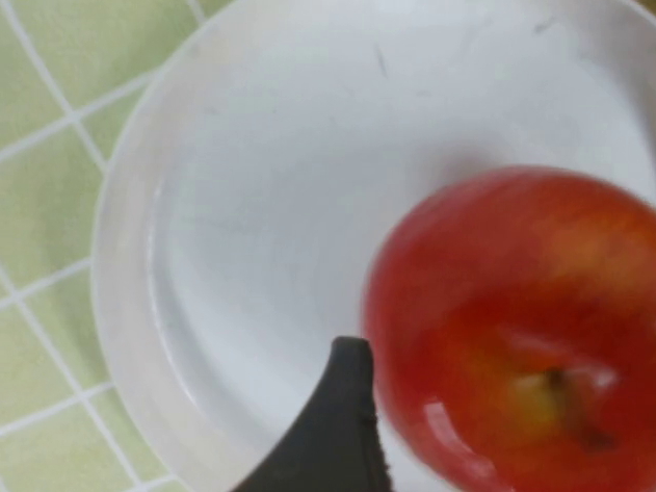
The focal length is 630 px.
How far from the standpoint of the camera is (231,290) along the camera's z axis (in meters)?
0.20

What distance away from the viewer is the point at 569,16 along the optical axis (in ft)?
0.56

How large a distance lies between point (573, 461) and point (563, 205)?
5.2 cm

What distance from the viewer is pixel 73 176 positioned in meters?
0.20

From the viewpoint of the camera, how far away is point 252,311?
0.20 m

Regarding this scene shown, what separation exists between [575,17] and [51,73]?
15.2cm

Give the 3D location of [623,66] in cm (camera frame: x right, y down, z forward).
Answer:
(8.0, -4.9, 17.3)

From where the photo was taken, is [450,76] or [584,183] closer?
[584,183]

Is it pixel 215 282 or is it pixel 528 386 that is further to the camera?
pixel 215 282

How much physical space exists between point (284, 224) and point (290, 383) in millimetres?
55

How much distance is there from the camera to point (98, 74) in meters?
0.19

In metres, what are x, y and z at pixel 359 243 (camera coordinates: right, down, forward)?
(0.010, -0.001, 0.195)

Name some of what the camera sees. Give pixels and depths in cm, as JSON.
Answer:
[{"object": "white plate", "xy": [257, 206], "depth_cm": 19.5}]

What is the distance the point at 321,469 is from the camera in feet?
0.23

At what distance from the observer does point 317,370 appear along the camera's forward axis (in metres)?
0.21

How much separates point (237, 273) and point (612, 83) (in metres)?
0.12

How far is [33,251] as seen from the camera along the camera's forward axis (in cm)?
20.8

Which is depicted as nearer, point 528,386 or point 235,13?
point 528,386
